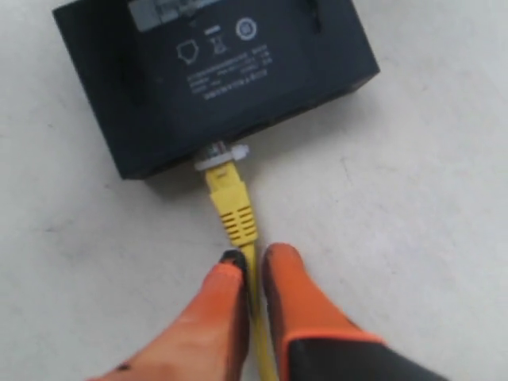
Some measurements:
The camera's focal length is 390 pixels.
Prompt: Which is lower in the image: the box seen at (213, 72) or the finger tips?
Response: the finger tips

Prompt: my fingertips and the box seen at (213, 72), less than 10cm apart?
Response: yes

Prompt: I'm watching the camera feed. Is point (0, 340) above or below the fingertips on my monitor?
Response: below

